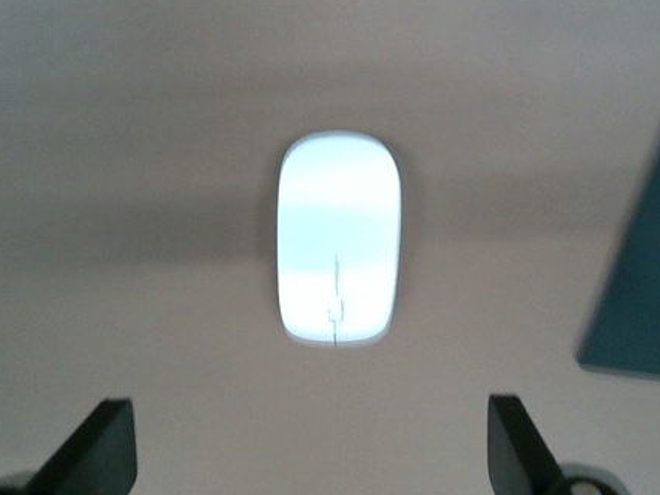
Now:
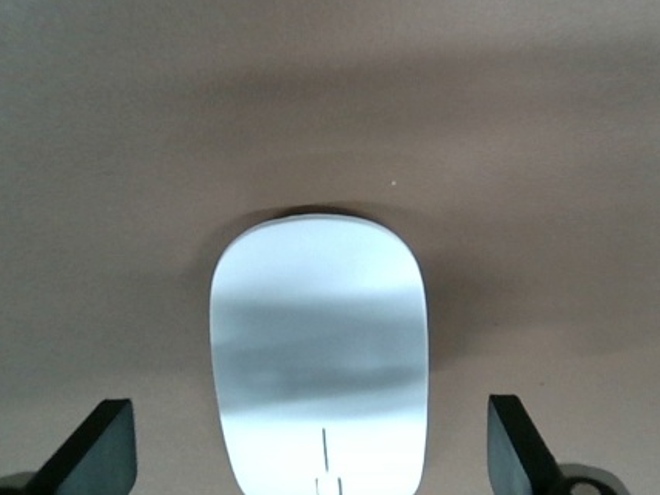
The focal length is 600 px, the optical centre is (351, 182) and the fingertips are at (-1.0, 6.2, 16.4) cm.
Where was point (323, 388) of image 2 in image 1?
[339, 245]
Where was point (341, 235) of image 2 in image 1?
[355, 148]
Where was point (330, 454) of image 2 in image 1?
[339, 282]
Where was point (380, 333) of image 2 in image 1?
[374, 212]
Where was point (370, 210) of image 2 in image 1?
[371, 137]
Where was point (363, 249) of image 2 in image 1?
[366, 159]
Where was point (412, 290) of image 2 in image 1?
[393, 190]
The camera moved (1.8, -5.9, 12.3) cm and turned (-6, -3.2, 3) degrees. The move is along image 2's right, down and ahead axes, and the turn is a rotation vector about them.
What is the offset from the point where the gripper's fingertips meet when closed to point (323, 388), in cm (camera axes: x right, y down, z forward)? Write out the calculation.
Same point in image 1: (339, 245)
Lens distortion: small
Without the rotation = (339, 245) rotated by (6, 3.2, -3) degrees = (374, 182)
Parallax in y = 182 - 388 = -206 px
Pixels from centre = 182 - 182 = 0 px
Depth = (focal length * move down - pixels from centre * move ahead) / parallax = (600 * (-5.9) - 0 * 12.3) / (-206) = (-3540 - 0) / (-206) = -3540 / (-206) = 17.2 cm
Right of the camera = (x - centre x) * depth / focal length = (323 - 351) * 17.2 / 600 = -0.8 cm
Down from the camera = (y - centre y) * depth / focal length = (388 - 182) * 17.2 / 600 = 5.9 cm
Offset = (right, down, depth) - fingertips = (-0.8, 5.9, 17.2) - (-1.0, 6.2, 16.4) = (0.2, -0.3, 0.8) cm
Is that point where the fingertips would close? maybe
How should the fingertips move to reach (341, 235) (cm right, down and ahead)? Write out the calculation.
Same point in image 1: (355, 148)
Lens distortion: small
Without the rotation = (355, 148) rotated by (6, 3.2, -3) degrees = (385, 83)
Parallax in y = 83 - 235 = -152 px
Pixels from centre = 83 - 182 = -99 px
Depth = (focal length * move down - pixels from centre * move ahead) / parallax = (600 * (-5.9) - (-99) * 12.3) / (-152) = (-3540 - (-1217.7)) / (-152) = -2322.3 / (-152) = 15.3 cm
Right of the camera = (x - centre x) * depth / focal length = (341 - 351) * 15.3 / 600 = -0.3 cm
Down from the camera = (y - centre y) * depth / focal length = (235 - 182) * 15.3 / 600 = 1.4 cm
Offset = (right, down, depth) - fingertips = (-0.3, 1.4, 15.3) - (-1.0, 6.2, 16.4) = (0.7, -4.8, -1.1) cm
Is that point where the fingertips would close? no
